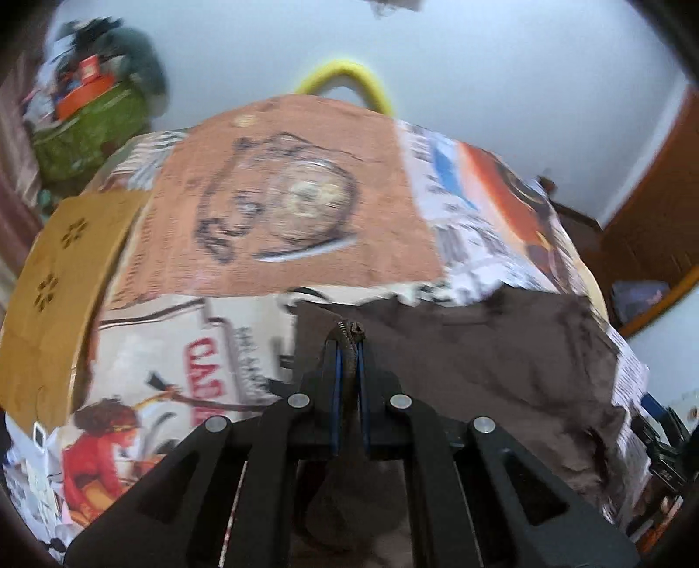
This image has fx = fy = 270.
Seen from the camera, the point at (536, 153) lies further off than the point at (434, 503) by about 109.0 centimetres.
Measured from the camera, the point at (218, 109) sits behind the point at (157, 185) by 63.7 centimetres.
Between the point at (481, 179) and the point at (416, 216), the object deeper in the scene is the point at (481, 179).
The distance separating the point at (416, 216) and the point at (407, 321) is roughly 17.1 centimetres.
From the point at (434, 503) to the point at (157, 185) it is 48.8 centimetres.
The point at (407, 321) is at a depth of 22.6 centimetres.
